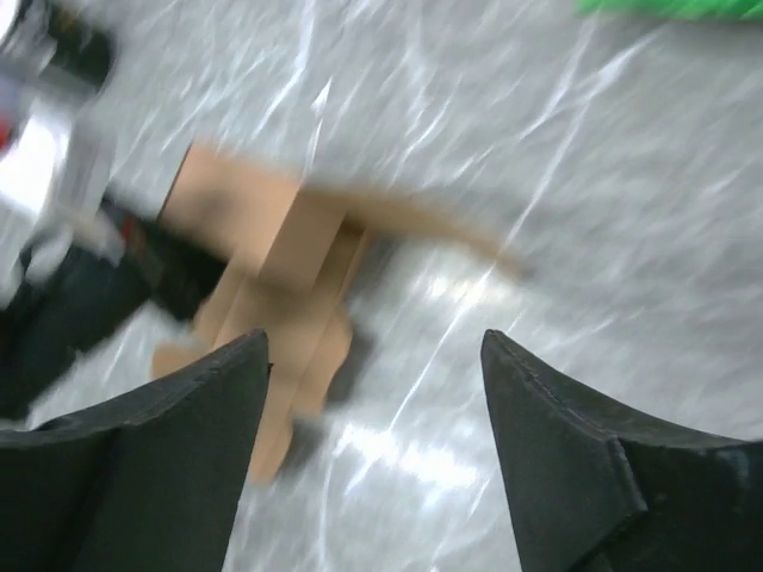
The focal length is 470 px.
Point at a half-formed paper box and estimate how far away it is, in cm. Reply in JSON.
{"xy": [292, 237], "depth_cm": 28.3}
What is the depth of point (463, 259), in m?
0.336
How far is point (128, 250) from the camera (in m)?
0.277
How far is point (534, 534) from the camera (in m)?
0.096
